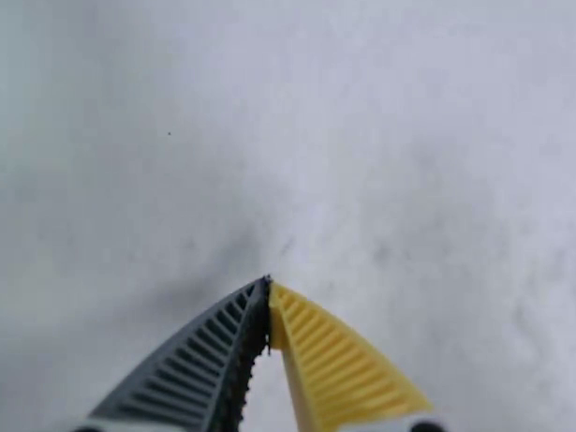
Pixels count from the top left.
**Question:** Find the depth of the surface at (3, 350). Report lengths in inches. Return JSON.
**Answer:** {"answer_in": 5.1}

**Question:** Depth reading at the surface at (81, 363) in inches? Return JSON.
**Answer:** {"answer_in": 5.2}

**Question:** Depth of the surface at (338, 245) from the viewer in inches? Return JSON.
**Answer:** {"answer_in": 5.4}

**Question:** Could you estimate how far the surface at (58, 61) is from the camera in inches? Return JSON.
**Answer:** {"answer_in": 5.4}

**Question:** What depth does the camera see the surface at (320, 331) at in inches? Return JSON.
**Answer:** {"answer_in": 4.1}

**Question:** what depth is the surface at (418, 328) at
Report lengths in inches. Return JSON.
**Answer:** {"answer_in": 5.4}

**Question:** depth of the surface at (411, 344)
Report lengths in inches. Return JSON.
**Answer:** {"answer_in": 5.4}

